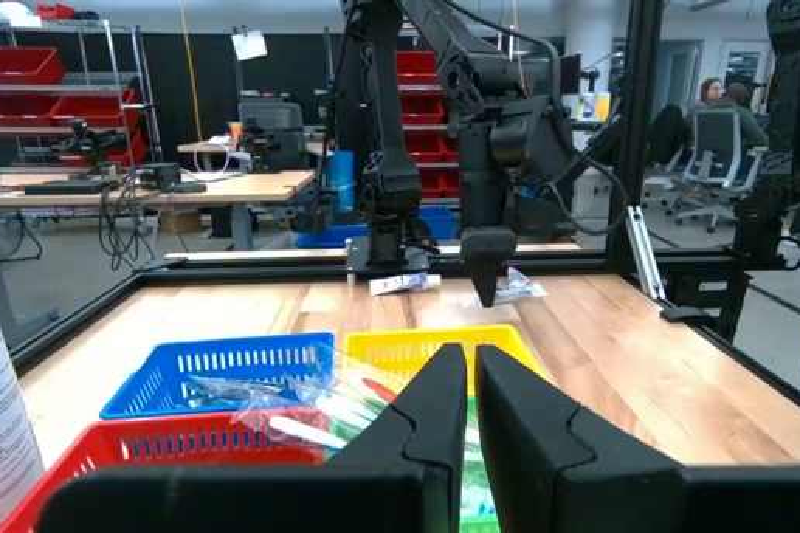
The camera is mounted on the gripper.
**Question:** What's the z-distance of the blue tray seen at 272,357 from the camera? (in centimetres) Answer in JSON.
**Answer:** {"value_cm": 42.6}

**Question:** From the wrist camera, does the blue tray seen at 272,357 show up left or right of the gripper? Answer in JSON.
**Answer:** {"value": "left"}

